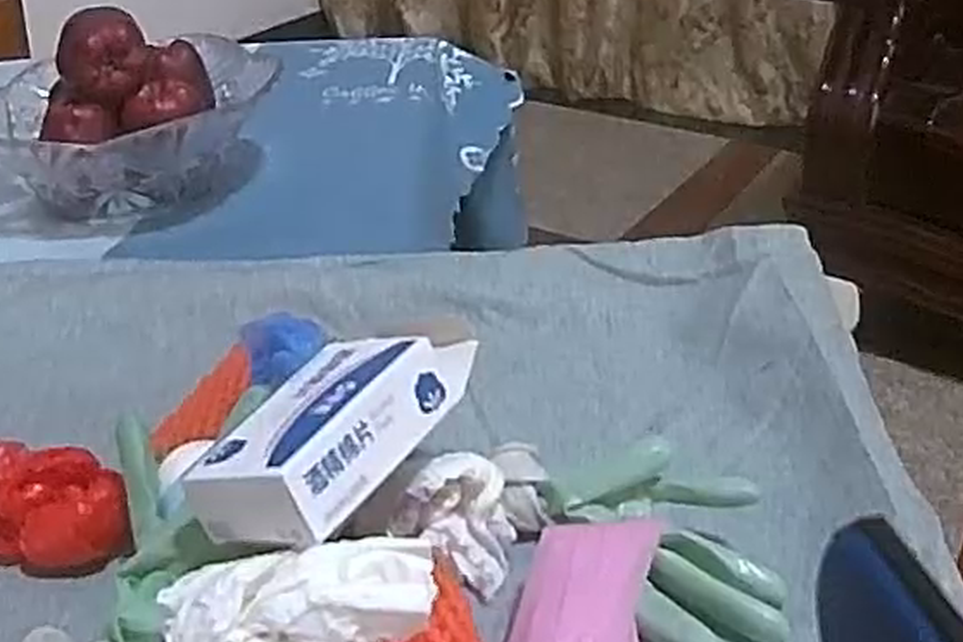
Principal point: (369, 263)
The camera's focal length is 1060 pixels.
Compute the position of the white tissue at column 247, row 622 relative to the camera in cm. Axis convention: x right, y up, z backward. [-4.6, -12.9, -34.5]
